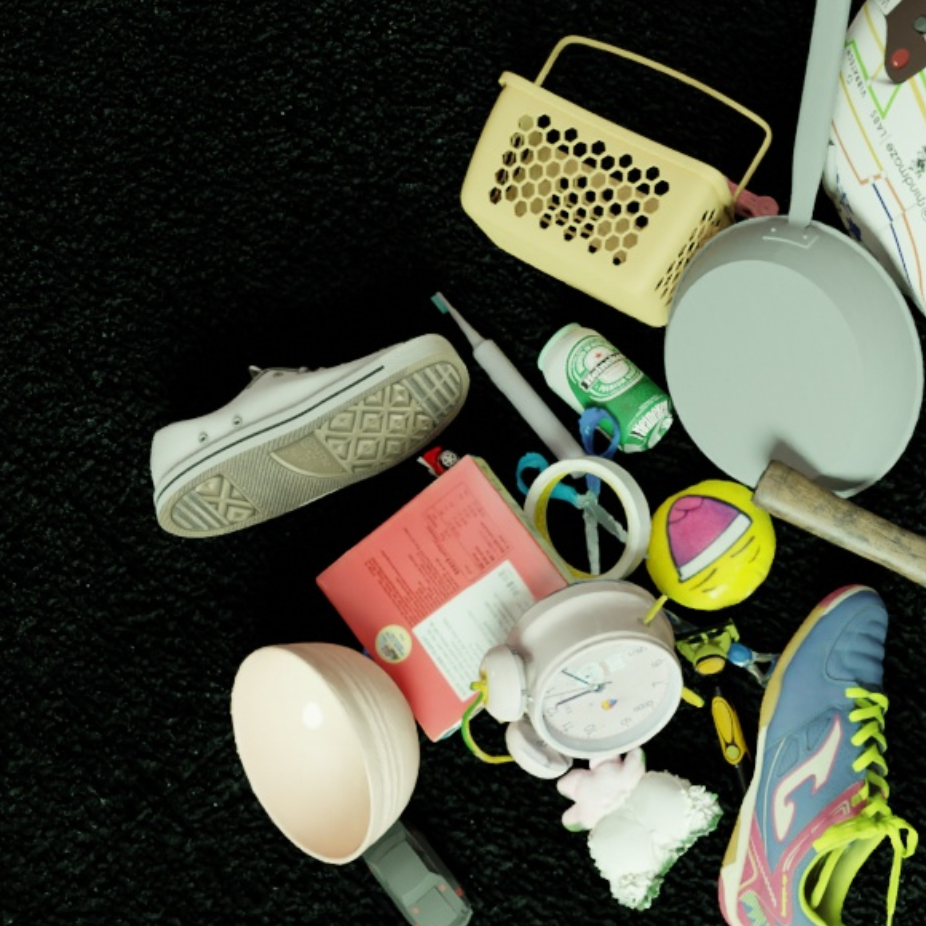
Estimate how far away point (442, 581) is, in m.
1.00
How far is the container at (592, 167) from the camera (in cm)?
107.1
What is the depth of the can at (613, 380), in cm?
106.6
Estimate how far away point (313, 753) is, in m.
0.95
